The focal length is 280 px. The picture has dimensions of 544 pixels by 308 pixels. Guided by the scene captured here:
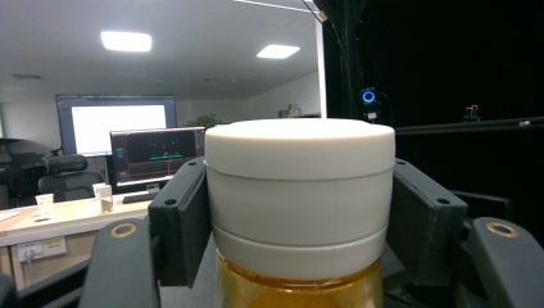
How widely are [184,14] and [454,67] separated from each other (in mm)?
2794

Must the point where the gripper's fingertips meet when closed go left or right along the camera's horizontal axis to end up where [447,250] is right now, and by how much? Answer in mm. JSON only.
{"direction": "right", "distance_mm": 35}

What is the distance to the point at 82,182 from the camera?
211.2cm

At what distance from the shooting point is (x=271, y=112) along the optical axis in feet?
18.372

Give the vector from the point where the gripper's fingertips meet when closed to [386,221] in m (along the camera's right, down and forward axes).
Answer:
(0.023, 0.011, -0.035)

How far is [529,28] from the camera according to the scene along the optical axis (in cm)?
78.4

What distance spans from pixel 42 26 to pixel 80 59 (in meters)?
0.788

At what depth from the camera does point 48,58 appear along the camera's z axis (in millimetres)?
3650

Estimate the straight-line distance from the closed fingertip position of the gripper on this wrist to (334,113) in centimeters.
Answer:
120.1

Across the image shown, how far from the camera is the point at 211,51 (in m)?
3.826

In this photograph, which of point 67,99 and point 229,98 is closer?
point 67,99

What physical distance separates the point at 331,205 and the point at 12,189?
5.860 meters

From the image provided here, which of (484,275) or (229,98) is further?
(229,98)

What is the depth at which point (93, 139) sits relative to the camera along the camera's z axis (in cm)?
351.9

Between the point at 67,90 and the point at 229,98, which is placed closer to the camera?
the point at 67,90

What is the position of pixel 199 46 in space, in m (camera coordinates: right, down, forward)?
(-0.959, -1.424, 3.668)

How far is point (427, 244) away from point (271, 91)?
5647mm

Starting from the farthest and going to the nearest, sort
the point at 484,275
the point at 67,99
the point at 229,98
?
the point at 229,98 > the point at 67,99 > the point at 484,275

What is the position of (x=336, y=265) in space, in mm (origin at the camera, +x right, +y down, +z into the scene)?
(16, 27, 68)

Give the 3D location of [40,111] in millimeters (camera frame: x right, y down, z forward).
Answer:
(-3809, -719, 4541)

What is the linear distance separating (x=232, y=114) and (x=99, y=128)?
2.663 metres

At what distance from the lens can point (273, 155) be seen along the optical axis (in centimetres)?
6.3

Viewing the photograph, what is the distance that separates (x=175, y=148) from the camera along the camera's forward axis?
5.528 feet

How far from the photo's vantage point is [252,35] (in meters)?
3.461

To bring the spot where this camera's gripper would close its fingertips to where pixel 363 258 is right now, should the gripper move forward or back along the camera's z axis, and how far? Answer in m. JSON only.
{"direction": "back", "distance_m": 0.042}

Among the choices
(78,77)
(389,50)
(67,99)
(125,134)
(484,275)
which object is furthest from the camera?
(78,77)

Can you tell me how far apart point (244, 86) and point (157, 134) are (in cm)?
378.4
